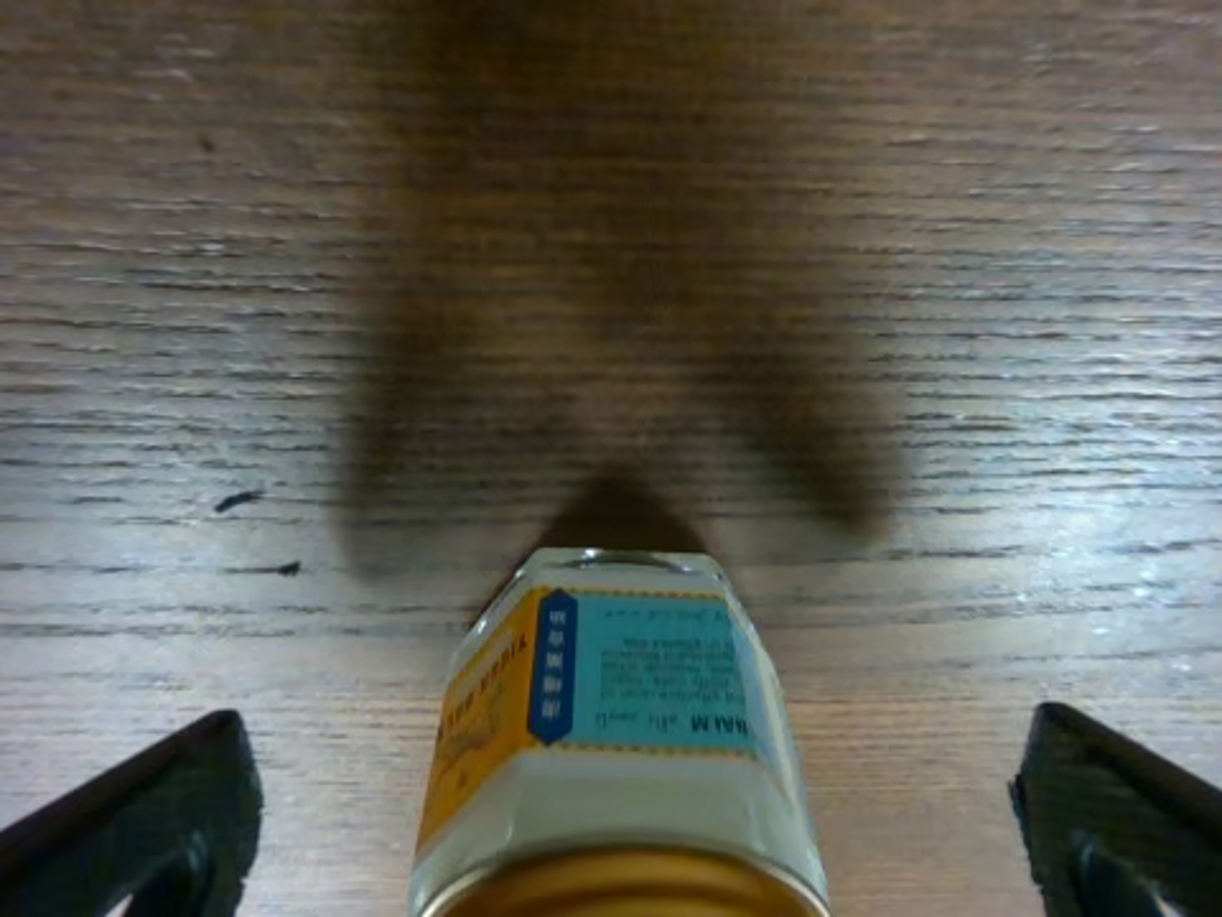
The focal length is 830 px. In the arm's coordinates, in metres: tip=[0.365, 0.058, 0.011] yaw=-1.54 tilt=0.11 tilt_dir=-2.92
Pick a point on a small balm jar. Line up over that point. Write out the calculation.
Small balm jar: at (607, 739)
Where the gripper would land: (637, 618)
Error right in the picture ≈ -0.003 m
Error up in the picture ≈ 0.014 m, ignoring height (the point only appears below the landing spot because of the viewpoint)
Picture right, in the arm's axes = (cos(yaw), sin(yaw)) = (cos(-1.54), sin(-1.54)) = (0.031, -1.000)
Picture up, in the arm's axes = (-sin(yaw), cos(yaw)) = (1.000, 0.031)
Move = error right * picture right + error up * picture up = -0.003 * (0.031, -1.000) + 0.014 * (1.000, 0.031) = (0.014, 0.003) m
Goal = tip + move = (0.365, 0.058) + (0.014, 0.003) = (0.379, 0.061) m
Distance to move = sqrt(0.014^2 + 0.003^2) = 0.014 m
Lined up to begin with (within 0.02 m)? 0.014 < 0.02, so yes
